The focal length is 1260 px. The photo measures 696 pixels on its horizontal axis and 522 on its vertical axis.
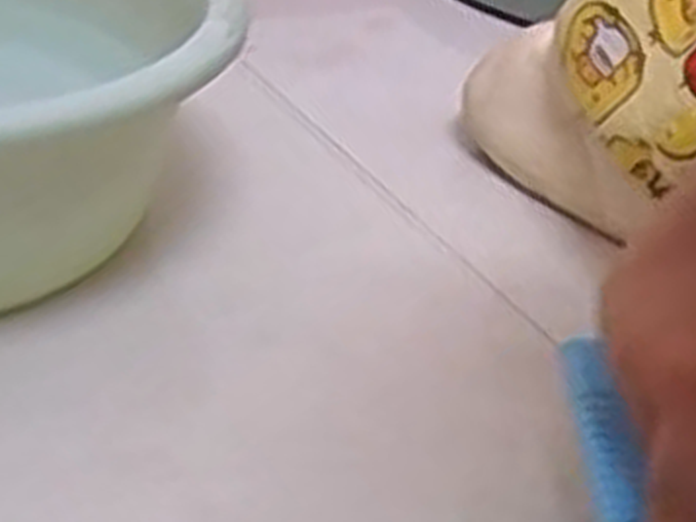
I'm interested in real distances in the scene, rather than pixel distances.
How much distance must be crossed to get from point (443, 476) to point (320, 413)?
5.6cm

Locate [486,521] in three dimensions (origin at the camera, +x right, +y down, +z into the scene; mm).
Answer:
(49, 94, 469)

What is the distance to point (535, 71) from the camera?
695 mm

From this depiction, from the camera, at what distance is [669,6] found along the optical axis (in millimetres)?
602

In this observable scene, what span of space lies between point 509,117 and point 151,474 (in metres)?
0.323

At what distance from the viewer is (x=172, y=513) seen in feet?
1.464

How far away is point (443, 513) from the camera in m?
0.470

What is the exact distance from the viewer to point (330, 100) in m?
0.769

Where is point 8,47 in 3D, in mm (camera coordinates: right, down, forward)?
(-181, -115, 662)

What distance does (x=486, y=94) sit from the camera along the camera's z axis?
71.3 cm

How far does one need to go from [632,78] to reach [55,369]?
0.294 m

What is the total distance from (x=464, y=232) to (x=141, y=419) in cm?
22.9

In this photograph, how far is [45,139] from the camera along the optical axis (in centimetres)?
45.9

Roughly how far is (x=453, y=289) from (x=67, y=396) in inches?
7.71

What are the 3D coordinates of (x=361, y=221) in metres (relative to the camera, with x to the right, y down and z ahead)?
(0.006, -0.020, 0.650)

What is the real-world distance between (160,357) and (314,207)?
0.512ft

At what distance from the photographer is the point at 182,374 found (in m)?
0.522

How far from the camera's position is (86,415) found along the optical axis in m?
0.486
